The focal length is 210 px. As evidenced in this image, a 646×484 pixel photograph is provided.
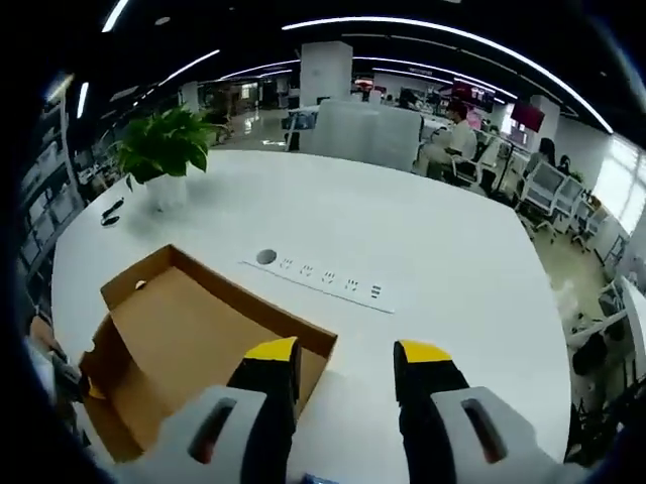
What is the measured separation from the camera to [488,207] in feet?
2.096

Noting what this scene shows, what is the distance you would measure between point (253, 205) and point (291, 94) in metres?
5.119

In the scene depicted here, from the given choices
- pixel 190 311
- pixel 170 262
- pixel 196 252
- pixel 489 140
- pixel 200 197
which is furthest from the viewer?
pixel 489 140

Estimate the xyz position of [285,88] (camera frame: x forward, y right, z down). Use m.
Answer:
(3.996, -1.347, -3.830)

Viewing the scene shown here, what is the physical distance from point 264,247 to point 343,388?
0.301 m

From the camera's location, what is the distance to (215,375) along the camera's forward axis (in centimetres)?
16.2

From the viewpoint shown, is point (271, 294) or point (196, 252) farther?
point (196, 252)

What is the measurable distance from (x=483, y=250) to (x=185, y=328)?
613 millimetres

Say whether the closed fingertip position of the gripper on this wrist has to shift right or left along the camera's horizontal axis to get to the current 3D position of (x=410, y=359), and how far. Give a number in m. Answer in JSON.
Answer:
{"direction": "right", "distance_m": 0.021}

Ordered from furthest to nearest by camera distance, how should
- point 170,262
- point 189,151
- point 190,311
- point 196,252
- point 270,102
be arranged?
1. point 270,102
2. point 189,151
3. point 196,252
4. point 170,262
5. point 190,311

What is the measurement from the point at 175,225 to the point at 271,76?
5441 mm

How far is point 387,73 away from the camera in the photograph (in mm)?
3794

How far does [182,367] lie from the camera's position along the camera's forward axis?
0.507ft

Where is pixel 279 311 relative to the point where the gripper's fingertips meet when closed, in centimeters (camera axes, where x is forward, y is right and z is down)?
(8.1, -7.6, 1.3)

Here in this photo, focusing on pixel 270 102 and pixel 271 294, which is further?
pixel 270 102

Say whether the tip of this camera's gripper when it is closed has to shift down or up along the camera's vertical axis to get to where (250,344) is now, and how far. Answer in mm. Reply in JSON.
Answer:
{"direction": "down", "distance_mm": 55}

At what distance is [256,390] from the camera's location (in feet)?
0.196

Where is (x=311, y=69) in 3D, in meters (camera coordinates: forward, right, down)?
(3.551, -0.663, -4.009)

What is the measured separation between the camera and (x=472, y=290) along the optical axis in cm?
35.4

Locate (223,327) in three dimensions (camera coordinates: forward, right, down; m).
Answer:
(0.212, -0.139, 0.097)

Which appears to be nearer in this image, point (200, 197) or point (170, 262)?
point (170, 262)

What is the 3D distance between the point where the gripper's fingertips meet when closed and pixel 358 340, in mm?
174

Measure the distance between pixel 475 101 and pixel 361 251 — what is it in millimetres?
3057

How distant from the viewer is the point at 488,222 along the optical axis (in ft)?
1.823

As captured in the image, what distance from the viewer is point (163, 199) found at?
0.476 metres

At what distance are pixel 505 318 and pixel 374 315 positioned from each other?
10.58 inches

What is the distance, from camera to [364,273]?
37.8 cm
